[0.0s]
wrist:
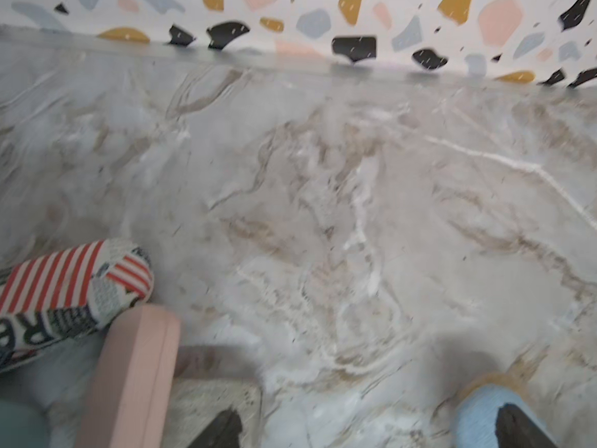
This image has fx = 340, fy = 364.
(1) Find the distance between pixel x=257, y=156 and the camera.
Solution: 357 mm
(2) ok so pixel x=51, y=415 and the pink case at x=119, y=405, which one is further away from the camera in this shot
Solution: pixel x=51, y=415
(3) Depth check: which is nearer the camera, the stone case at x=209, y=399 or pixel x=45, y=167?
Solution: the stone case at x=209, y=399
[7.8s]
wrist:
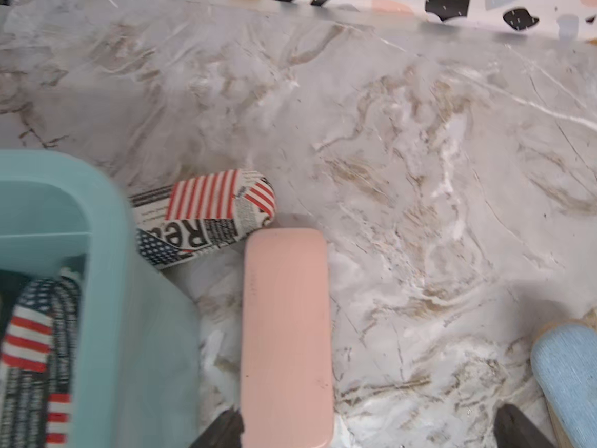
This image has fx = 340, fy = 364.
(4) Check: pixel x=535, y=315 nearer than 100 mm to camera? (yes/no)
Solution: no
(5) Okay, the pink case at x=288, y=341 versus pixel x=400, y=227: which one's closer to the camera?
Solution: the pink case at x=288, y=341
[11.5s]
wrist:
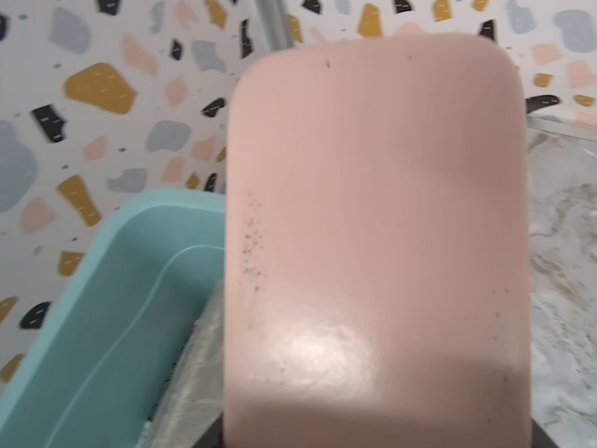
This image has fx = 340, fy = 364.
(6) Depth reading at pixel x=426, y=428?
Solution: 63 mm
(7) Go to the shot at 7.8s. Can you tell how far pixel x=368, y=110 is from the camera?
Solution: 367 mm
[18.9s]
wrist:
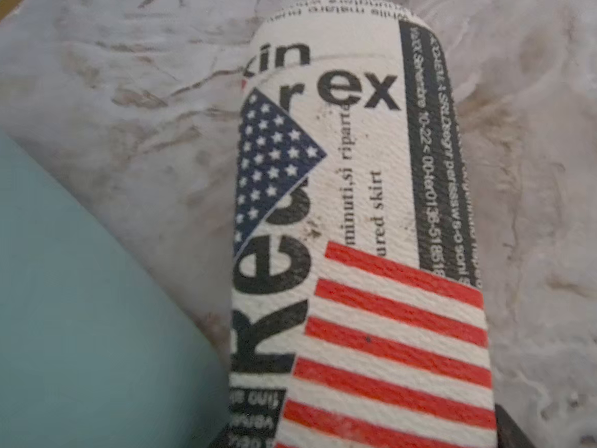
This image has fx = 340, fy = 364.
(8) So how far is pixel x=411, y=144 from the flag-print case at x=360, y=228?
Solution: 25 mm
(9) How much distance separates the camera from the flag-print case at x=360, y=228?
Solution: 75 mm
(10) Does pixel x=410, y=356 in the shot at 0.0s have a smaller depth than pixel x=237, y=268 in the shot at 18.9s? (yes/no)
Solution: no
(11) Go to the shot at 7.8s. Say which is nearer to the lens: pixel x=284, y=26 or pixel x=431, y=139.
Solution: pixel x=431, y=139
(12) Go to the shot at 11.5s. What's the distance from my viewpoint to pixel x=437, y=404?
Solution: 63 mm
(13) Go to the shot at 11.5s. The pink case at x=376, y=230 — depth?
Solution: 70 mm
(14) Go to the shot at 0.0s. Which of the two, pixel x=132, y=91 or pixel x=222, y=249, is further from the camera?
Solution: pixel x=132, y=91
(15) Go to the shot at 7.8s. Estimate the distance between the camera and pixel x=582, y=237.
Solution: 308 mm
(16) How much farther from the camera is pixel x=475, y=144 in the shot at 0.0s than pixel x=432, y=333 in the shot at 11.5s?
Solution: 309 mm
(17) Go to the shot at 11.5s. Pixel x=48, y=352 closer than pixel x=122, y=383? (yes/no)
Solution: yes
